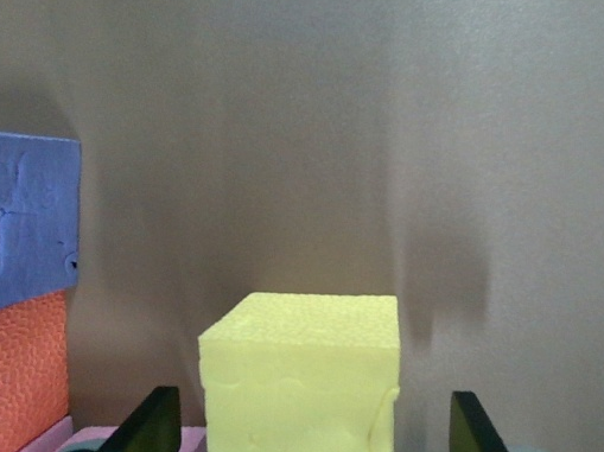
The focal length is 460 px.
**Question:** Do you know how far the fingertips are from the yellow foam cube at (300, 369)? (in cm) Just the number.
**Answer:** 4.4

